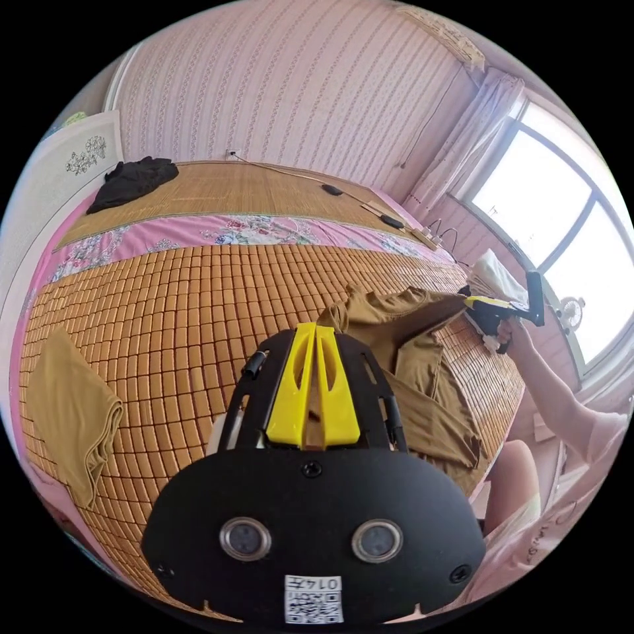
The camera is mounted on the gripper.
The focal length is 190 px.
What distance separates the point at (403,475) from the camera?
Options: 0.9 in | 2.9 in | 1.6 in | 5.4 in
1.6 in
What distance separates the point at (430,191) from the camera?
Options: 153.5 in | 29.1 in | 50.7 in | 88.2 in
50.7 in
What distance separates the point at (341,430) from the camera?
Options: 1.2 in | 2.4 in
2.4 in
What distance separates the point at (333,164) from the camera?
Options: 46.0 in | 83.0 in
46.0 in
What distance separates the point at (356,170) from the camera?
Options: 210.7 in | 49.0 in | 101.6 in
49.0 in
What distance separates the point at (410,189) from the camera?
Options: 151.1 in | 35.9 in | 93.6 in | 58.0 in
58.0 in
